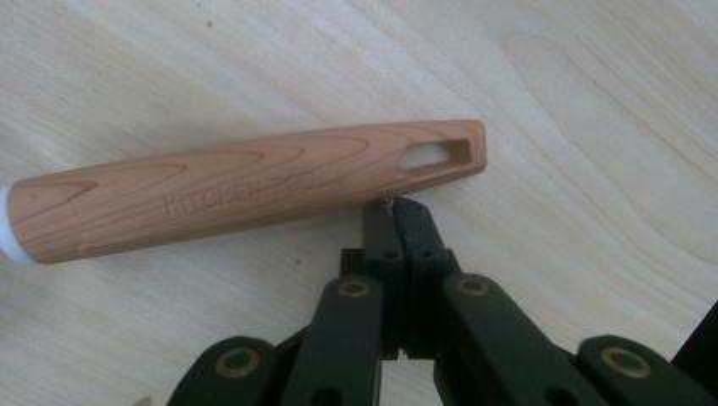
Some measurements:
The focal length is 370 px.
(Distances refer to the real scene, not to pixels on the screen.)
As the crow flies, the spot at pixel x=134, y=58 to the spot at pixel x=303, y=288 is 9 centimeters.
Between the spot at pixel x=530, y=232 and the wooden handle seen at x=246, y=192, the object deeper in the scene is the spot at pixel x=530, y=232.
Of the spot at pixel x=366, y=288 and the spot at pixel x=134, y=58, the one sitting further away is the spot at pixel x=134, y=58.
The z-distance from the camera to the spot at pixel x=38, y=252 is 9 centimeters.
From the lens, the spot at pixel x=681, y=325 is about 15 centimeters away.
The straight-line distance between the wooden handle seen at x=246, y=192 and the spot at pixel x=681, y=325 is 18 centimeters.
The spot at pixel x=366, y=288 lies at a distance from the spot at pixel x=376, y=252 of about 1 centimeter.
When the spot at pixel x=376, y=252 and the spot at pixel x=303, y=288 are compared by camera distance, the farther is the spot at pixel x=303, y=288.
